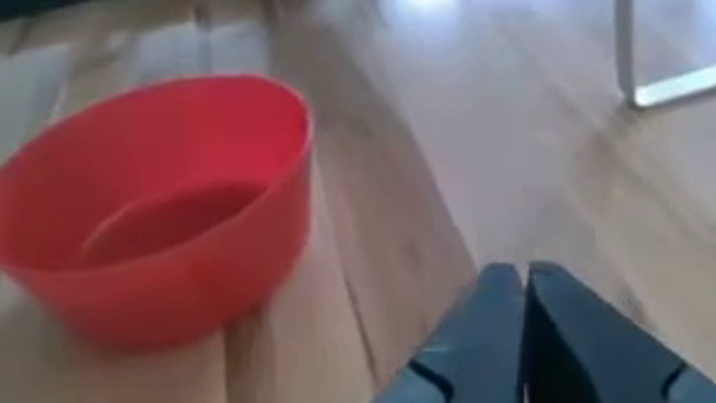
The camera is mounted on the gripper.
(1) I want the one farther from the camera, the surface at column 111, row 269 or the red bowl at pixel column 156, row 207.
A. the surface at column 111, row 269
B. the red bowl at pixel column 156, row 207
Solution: B.
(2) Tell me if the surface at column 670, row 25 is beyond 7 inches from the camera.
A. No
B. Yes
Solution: B.
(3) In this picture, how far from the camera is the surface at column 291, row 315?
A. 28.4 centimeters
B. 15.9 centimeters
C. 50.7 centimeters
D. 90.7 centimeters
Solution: A.
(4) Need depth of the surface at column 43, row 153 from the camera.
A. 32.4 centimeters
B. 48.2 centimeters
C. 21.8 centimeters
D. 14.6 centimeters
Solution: A.
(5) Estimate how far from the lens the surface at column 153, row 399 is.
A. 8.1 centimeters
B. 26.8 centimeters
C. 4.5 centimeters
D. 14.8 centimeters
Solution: B.
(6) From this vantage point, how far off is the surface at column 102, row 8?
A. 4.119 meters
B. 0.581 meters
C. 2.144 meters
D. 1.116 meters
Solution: B.
